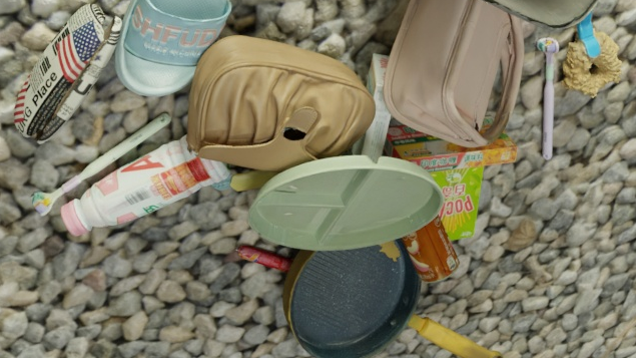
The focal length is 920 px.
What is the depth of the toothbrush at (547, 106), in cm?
120.5
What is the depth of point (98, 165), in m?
1.049
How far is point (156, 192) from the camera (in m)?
1.033
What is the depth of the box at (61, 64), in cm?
95.9
